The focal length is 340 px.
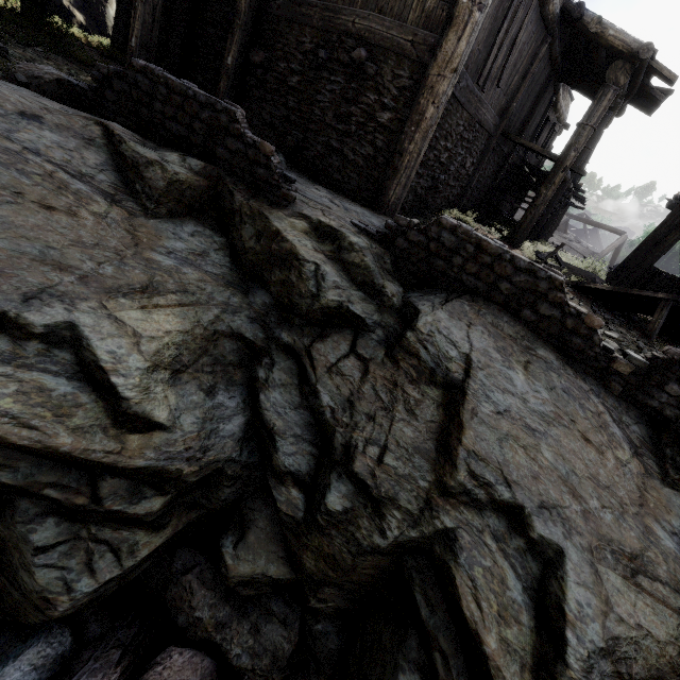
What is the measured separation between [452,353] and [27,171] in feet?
16.1

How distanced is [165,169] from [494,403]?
187 inches

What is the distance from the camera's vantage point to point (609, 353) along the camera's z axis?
14.0 ft

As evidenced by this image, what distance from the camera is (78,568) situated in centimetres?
339

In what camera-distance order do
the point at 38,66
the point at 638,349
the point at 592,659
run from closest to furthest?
the point at 592,659
the point at 38,66
the point at 638,349

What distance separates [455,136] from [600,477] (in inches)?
293

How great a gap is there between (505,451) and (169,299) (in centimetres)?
402

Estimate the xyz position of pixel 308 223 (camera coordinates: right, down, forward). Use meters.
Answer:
(-0.44, -1.64, 4.79)

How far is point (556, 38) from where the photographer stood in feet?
30.1

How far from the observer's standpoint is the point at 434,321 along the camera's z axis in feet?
14.1

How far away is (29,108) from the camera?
3.71m

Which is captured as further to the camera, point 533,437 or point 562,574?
point 533,437

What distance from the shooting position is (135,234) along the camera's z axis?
3977 mm

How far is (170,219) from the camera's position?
438 cm

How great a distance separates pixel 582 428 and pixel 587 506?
86cm

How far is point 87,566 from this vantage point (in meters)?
3.43

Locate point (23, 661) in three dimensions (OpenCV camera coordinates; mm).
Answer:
(-3047, 3098, 3277)

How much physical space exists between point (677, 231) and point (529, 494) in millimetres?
10525

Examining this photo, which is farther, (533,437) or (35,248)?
(533,437)

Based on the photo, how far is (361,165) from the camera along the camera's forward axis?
6.91 meters

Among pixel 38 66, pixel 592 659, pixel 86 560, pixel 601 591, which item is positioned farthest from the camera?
pixel 38 66

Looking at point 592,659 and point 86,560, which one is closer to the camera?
point 592,659

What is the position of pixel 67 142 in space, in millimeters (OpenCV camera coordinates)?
(-3084, -2230, 3848)
